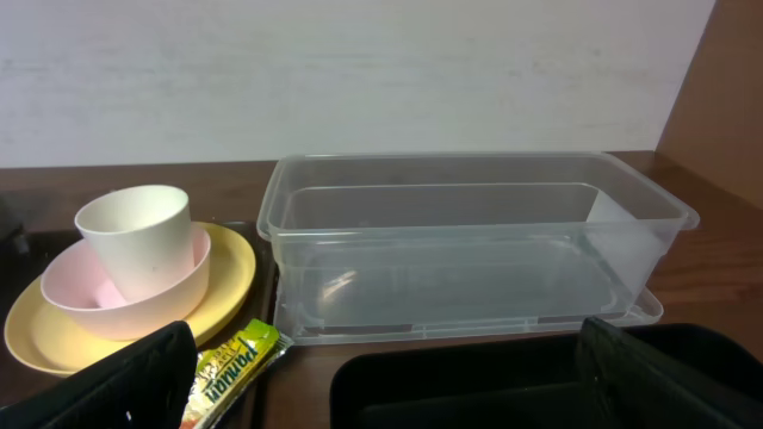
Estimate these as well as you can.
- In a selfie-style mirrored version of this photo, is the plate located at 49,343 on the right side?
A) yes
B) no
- A)
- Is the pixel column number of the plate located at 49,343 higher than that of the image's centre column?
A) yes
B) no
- B)
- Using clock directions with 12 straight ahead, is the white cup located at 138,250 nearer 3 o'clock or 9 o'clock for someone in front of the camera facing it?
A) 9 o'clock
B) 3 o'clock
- B)
